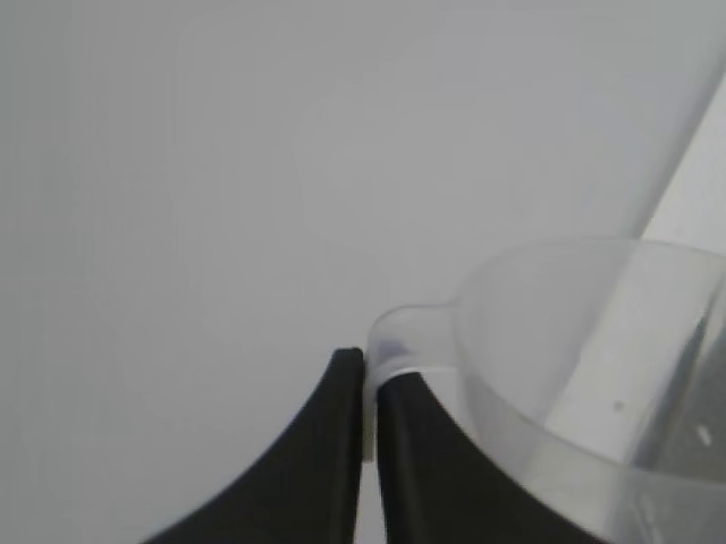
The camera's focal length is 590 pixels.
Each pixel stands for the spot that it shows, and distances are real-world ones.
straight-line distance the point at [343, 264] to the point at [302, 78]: 12.6 cm.
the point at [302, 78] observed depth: 38.7 cm.
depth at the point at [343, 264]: 38.5 cm.
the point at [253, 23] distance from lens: 37.8 cm.
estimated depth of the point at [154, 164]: 37.8 cm.
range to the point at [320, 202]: 38.7 cm.
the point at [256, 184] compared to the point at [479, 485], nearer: The point at [479, 485].
